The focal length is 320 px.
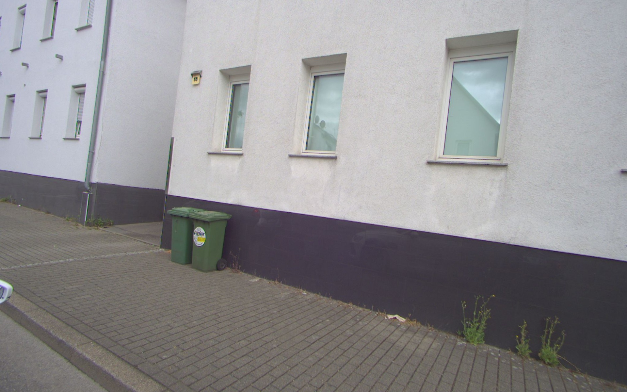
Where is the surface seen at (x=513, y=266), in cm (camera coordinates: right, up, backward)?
(217, -64, -351)

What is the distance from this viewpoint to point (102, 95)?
8.09 metres

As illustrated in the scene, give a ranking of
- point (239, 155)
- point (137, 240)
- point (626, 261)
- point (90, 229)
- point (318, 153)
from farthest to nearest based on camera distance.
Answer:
point (90, 229)
point (137, 240)
point (239, 155)
point (318, 153)
point (626, 261)

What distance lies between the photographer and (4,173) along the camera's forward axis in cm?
1082

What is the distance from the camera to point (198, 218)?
5114 mm

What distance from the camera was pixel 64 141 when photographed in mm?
8933

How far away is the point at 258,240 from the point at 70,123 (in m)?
7.53

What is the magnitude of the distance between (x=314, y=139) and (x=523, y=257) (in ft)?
10.7

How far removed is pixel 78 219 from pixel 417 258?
851 centimetres

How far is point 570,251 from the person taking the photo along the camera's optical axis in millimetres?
3284

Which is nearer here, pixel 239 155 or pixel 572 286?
pixel 572 286

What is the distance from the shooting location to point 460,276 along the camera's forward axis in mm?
3755

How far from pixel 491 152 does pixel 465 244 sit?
1.18 meters

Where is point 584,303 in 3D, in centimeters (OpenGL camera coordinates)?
(267, -94, -319)

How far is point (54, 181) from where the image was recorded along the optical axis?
9.08 metres

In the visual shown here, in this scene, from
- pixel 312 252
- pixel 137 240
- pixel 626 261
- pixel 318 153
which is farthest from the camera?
pixel 137 240

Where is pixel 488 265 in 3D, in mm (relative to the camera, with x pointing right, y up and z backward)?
(1962, -655, -3644)

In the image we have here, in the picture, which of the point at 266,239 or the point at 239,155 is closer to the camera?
the point at 266,239

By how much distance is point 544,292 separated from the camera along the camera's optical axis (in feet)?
11.0

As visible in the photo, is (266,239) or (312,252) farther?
(266,239)

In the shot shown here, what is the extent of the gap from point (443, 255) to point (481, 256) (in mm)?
402

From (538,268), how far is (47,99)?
12468 mm

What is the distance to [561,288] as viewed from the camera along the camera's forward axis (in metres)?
3.29
